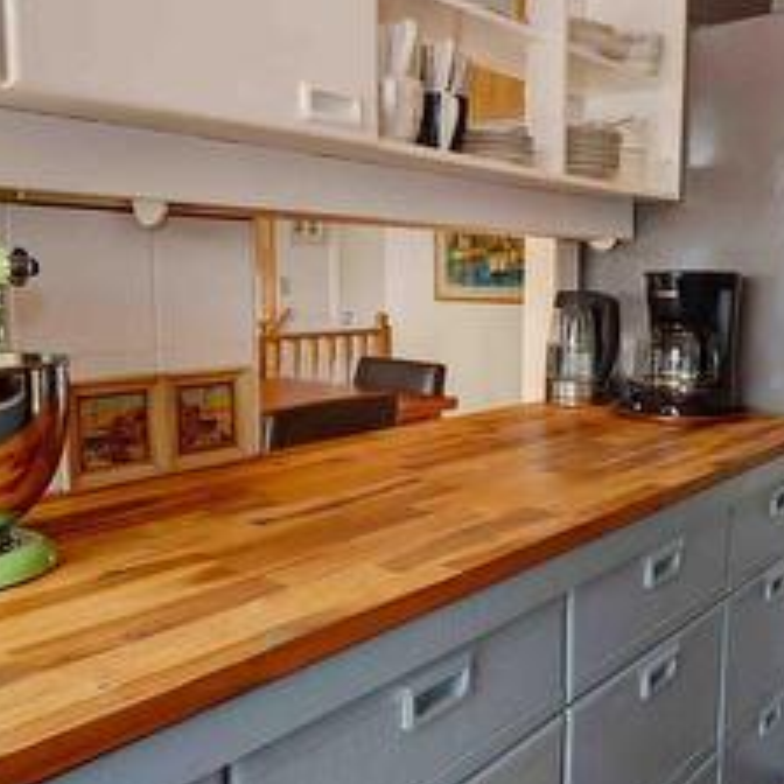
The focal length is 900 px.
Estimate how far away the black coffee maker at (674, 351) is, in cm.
198.4
